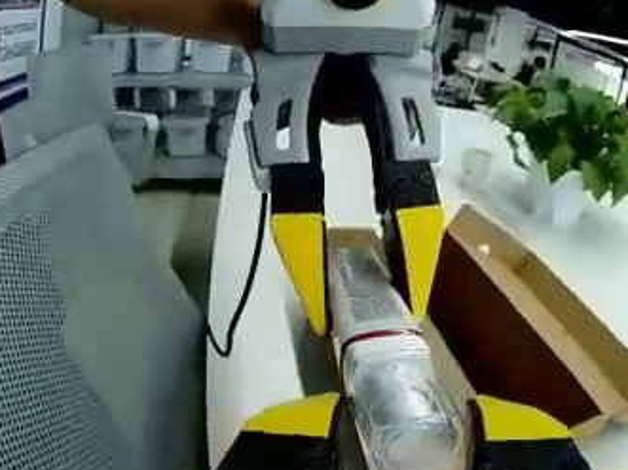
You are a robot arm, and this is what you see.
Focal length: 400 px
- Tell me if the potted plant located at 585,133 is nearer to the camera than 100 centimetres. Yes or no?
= Yes
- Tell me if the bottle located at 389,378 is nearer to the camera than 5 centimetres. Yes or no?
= No
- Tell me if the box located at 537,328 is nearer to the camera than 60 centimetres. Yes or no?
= Yes
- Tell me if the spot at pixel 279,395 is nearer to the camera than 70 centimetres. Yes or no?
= Yes
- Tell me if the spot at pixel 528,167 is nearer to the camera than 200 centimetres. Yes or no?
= Yes
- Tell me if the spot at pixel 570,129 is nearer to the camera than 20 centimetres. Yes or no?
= No
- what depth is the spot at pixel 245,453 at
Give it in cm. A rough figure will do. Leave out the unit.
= 8
